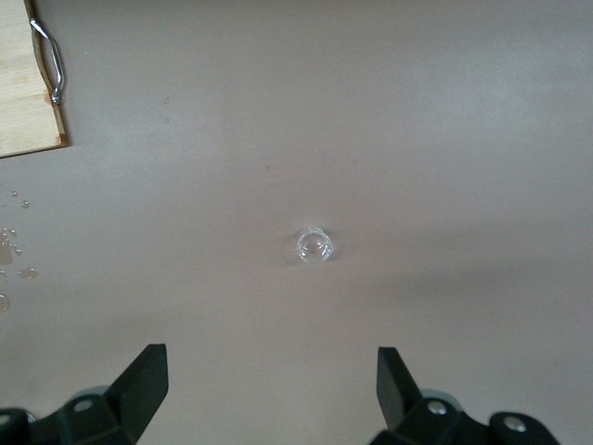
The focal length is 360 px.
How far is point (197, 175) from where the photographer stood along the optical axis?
54.9cm

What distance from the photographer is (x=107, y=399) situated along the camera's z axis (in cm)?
12.1

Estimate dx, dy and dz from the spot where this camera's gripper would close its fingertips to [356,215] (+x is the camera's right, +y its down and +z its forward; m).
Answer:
(0.100, -0.073, 0.396)

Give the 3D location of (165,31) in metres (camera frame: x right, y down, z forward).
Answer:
(-0.194, -0.279, 0.517)

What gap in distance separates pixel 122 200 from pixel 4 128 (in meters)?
0.192

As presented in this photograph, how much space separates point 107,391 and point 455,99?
0.563 meters

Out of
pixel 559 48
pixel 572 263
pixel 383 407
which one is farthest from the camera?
pixel 572 263

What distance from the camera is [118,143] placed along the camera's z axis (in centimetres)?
54.1

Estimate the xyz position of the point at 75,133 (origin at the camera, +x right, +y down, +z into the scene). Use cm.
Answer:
(-33.9, -13.7, 53.9)

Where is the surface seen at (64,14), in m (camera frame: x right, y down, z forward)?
(-0.338, -0.302, 0.513)

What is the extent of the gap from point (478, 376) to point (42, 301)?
736 millimetres

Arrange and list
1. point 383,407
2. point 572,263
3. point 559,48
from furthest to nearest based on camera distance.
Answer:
point 572,263 → point 559,48 → point 383,407

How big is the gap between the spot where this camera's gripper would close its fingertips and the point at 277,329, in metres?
0.440

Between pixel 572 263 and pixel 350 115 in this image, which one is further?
pixel 572 263

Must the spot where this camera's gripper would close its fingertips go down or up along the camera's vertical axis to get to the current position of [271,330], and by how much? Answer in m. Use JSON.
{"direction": "down", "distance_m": 0.115}

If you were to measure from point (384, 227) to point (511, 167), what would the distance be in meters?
0.215

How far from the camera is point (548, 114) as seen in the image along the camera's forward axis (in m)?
0.537

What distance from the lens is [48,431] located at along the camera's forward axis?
102mm

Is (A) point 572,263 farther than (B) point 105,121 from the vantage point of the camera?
Yes

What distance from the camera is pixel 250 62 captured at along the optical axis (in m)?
0.524

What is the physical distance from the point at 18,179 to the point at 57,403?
382 millimetres

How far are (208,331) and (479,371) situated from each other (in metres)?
0.459

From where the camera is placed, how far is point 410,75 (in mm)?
528

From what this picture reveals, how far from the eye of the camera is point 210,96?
0.531 meters

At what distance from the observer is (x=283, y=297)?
58.0cm

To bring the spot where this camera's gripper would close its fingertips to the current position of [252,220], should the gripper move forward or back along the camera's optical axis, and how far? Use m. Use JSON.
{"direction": "forward", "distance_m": 0.396}
